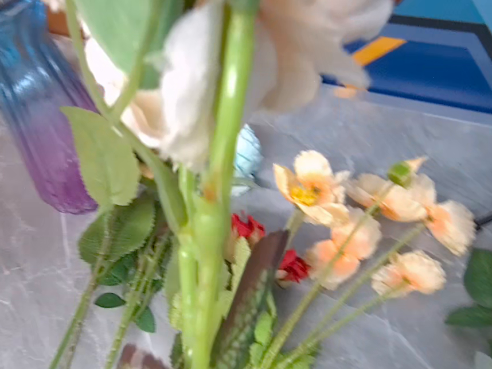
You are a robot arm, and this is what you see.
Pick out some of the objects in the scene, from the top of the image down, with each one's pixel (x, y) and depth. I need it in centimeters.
peach artificial flower: [312, 186]; 32.1 cm
peach artificial flower: [410, 202]; 35.5 cm
peach artificial flower: [451, 222]; 34.6 cm
peach artificial flower: [332, 261]; 34.4 cm
red artificial flower: [292, 269]; 31.8 cm
peach artificial flower: [407, 272]; 32.8 cm

